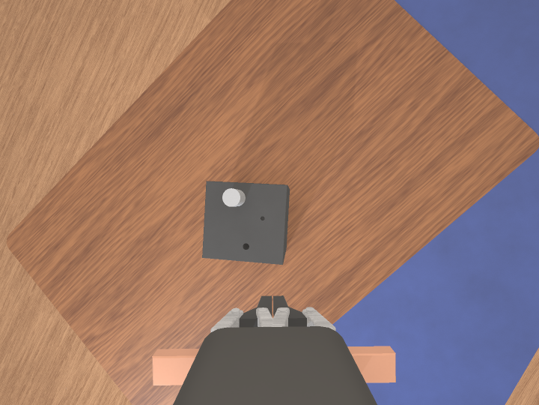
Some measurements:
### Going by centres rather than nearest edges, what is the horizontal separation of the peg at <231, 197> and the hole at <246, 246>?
48 mm.

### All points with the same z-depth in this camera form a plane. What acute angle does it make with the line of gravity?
83 degrees.

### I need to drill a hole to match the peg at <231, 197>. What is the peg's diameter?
16 mm.

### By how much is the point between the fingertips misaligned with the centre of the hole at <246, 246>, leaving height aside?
44 mm.

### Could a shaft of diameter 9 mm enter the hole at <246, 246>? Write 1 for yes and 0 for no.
0

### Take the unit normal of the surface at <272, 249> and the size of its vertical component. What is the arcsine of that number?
90 degrees.

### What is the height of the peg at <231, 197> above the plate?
21 mm.

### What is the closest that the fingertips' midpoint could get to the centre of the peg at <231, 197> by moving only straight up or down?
86 mm.

